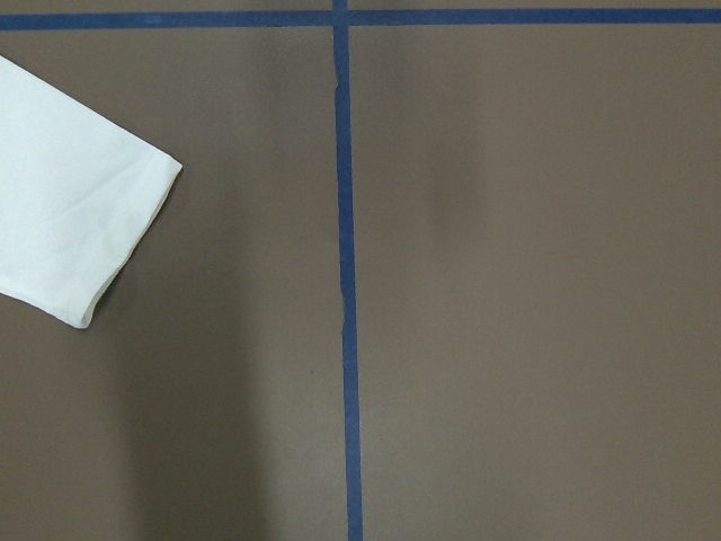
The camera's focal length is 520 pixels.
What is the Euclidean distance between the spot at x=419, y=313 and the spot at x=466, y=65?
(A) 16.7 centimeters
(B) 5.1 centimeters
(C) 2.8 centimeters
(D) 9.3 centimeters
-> (A)
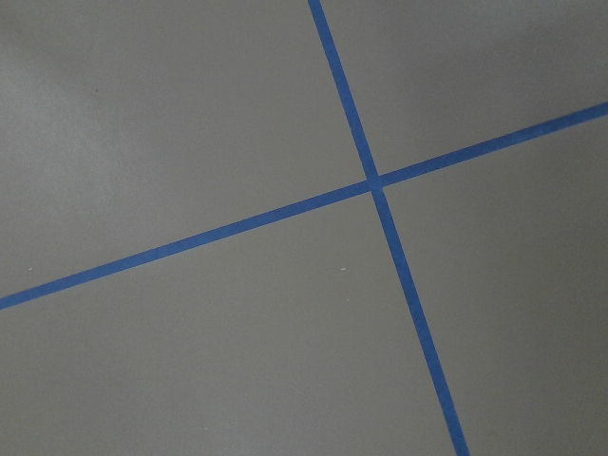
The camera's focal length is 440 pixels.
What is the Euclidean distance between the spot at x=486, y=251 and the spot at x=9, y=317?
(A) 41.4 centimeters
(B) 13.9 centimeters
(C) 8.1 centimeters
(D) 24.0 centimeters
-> (A)
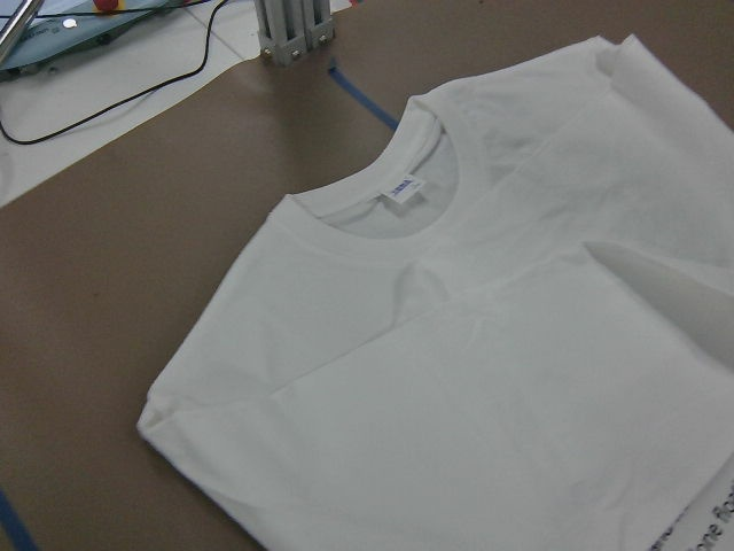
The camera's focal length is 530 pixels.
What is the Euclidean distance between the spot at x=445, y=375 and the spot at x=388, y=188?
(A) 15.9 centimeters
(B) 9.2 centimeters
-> (A)
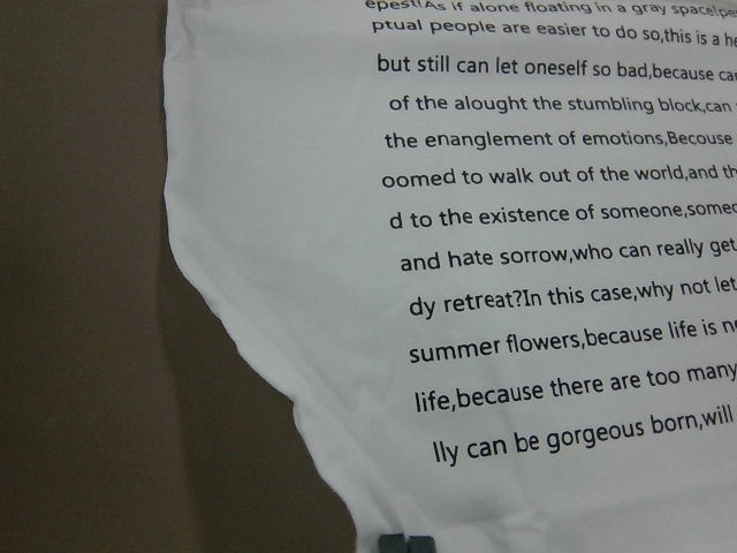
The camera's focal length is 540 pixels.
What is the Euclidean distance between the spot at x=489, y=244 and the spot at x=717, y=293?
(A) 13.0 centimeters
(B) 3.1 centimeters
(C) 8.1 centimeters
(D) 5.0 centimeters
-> (A)
